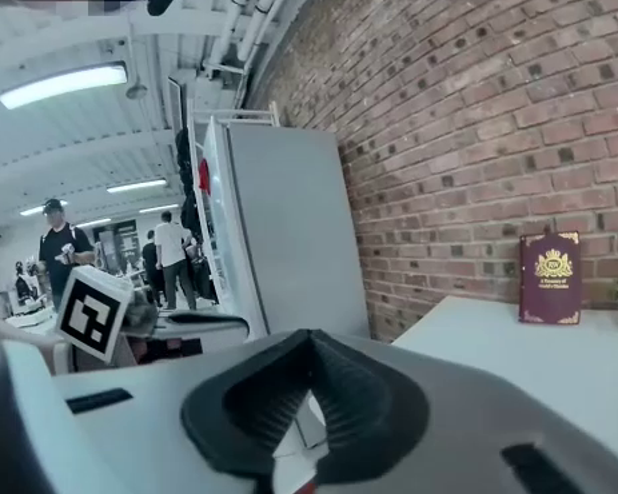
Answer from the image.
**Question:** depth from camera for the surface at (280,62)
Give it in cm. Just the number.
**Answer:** 116.7

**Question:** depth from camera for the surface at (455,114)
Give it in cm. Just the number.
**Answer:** 46.5

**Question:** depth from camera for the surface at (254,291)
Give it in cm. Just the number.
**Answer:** 67.3

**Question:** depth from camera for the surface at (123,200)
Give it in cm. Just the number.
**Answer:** 322.6

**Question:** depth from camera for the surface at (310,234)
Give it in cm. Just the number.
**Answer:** 78.5

